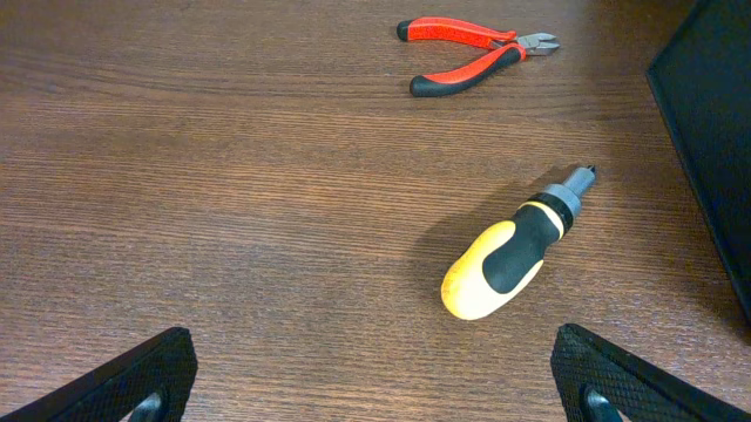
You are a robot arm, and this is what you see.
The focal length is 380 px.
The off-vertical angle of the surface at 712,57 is 1°.
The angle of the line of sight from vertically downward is 28°.
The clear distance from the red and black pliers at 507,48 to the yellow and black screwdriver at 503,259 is 8.2 cm.
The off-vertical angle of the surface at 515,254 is 76°.
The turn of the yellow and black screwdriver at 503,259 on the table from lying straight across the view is 44°.
